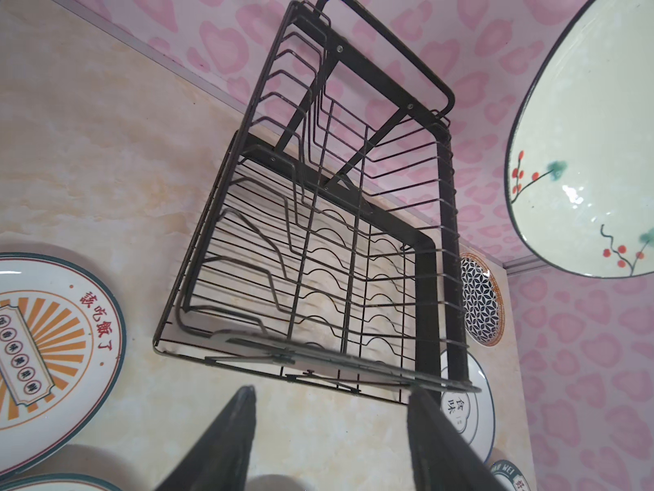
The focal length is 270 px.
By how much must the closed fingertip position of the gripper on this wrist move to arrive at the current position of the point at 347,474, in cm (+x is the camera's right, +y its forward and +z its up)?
(2.8, 29.0, -25.1)

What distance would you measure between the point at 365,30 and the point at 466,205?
435mm

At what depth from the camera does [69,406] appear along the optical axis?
0.856 feet

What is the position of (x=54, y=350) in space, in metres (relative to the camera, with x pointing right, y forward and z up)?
(-0.264, 0.268, -0.095)

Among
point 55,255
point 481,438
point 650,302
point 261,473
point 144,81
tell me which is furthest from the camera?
point 650,302

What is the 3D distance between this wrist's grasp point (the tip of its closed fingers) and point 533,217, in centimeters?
19.2

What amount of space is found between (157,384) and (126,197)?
0.213 metres

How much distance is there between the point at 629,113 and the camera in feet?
0.554

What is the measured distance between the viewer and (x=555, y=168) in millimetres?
185

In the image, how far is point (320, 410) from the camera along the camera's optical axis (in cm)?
39.3

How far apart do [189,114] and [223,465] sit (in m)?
0.464

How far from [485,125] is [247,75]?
16.38 inches

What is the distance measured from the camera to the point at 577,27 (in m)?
0.141

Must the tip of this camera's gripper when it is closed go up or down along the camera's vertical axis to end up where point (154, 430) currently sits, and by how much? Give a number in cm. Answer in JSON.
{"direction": "down", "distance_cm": 13.4}

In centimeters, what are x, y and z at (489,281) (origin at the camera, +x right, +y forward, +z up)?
(40.8, 68.0, -8.4)

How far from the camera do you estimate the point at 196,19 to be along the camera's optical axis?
40.0 cm

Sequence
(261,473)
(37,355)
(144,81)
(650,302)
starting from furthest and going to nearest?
(650,302)
(144,81)
(261,473)
(37,355)

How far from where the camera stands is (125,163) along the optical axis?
0.355m

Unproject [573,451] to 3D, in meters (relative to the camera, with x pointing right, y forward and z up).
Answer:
(0.560, 0.613, -0.436)

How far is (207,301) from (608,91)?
16.07 inches

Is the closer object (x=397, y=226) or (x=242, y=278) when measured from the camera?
(x=242, y=278)

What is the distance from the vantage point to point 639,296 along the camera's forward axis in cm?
60.5

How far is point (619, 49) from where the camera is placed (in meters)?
0.151

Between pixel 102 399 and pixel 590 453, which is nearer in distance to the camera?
pixel 102 399

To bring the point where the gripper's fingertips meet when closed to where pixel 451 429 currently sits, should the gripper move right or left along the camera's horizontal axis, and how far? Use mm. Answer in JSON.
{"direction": "right", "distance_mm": 32}

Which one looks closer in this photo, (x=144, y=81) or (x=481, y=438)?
(x=144, y=81)

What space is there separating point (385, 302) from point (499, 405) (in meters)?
0.378
